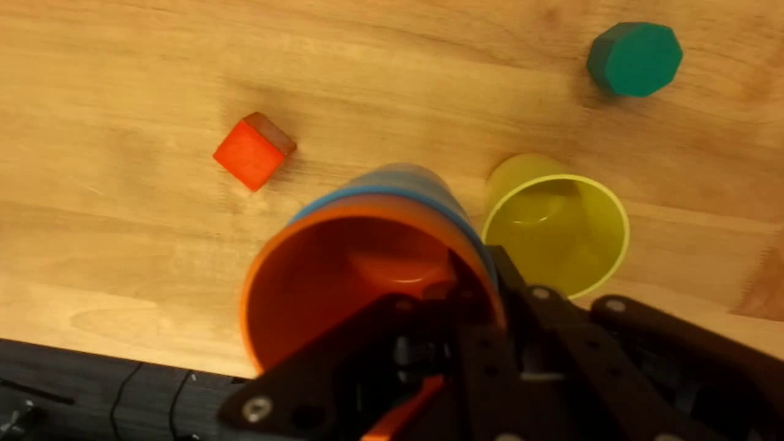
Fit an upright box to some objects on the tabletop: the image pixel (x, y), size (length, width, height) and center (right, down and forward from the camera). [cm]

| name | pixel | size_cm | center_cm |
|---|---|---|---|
| green octagonal block | [635, 59] | [4.0, 3.7, 3.8] | [13.7, -9.5, 26.3] |
| red cube | [253, 150] | [4.0, 3.8, 2.9] | [-9.2, -5.0, 31.1] |

